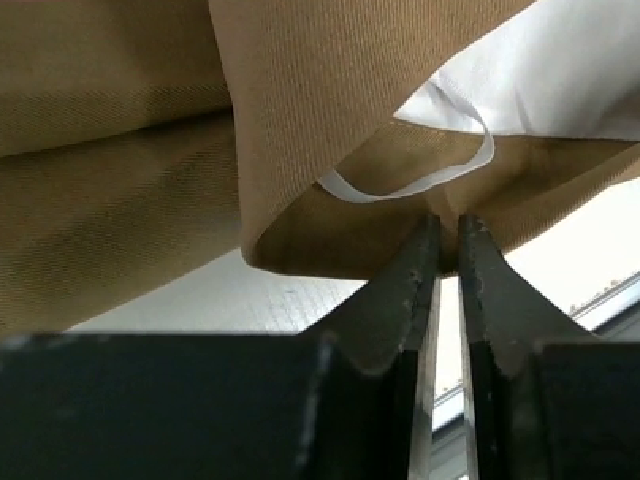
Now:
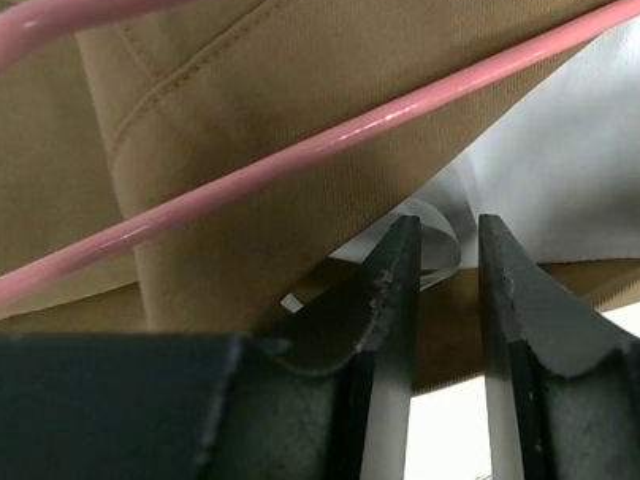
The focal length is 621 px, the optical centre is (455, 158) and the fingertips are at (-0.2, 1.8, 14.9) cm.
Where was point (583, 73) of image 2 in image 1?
out of view
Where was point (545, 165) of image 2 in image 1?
[571, 49]
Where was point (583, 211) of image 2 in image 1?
[595, 93]
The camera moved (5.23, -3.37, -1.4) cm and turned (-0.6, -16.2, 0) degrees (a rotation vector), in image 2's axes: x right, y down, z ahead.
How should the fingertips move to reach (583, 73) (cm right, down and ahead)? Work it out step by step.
Match in image 1: out of view, so can't triangulate
Depth ≈ 15.6 cm
Right of the camera = (x - centre x) · depth / focal length = (583 - 455) · 15.6 / 621 = 3.2 cm
Down from the camera = (y - centre y) · depth / focal length = (73 - 158) · 15.6 / 621 = -2.1 cm
From the fingertips = (right, down, depth) - fingertips = (3.2, -2.1, 15.6) - (-0.2, 1.8, 14.9) = (3.4, -3.9, 0.7) cm
Would the fingertips close on that exact spot? no
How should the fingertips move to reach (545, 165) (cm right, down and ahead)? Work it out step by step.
Match in image 1: (571, 49)
Lens distortion: small
With the camera's turn undone = (571, 49) rotated by (0.6, 16.2, 0) degrees = (769, 31)
Disparity in x = 769 - 545 = 224 px
Pixels from centre = 769 - 455 = 314 px
Depth = (focal length · move right - pixels from centre · move ahead) / disparity = (621 · 5.23 - 314 · (-1.4)) / 224 = (3247.83 - (-439.6)) / 224 = 3687.43 / 224 = 16.5 cm
Right of the camera = (x - centre x) · depth / focal length = (545 - 455) · 16.5 / 621 = 2.4 cm
Down from the camera = (y - centre y) · depth / focal length = (165 - 158) · 16.5 / 621 = 0.2 cm
From the fingertips = (right, down, depth) - fingertips = (2.4, 0.2, 16.5) - (-0.2, 1.8, 14.9) = (2.6, -1.6, 1.6) cm
Would the fingertips close on that exact spot? no
